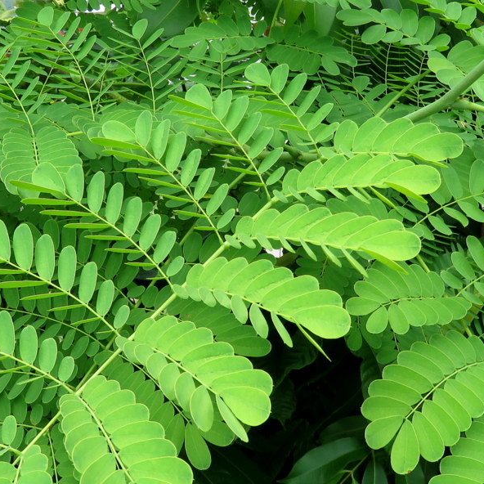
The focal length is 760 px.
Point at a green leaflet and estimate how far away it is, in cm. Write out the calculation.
Location: (331, 232)
Edge pixels: (239, 222), (419, 242)
Size in the image = √((419 - 239)² + (242 - 222)²) = 181 px
True size ≈ 7.7 cm
Distance from the camera = focal length × true size / size in the image = 760 × 7.7 / 181 = 32.3 cm
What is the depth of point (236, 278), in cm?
32.1
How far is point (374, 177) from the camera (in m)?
0.335
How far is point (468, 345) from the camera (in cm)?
38.1
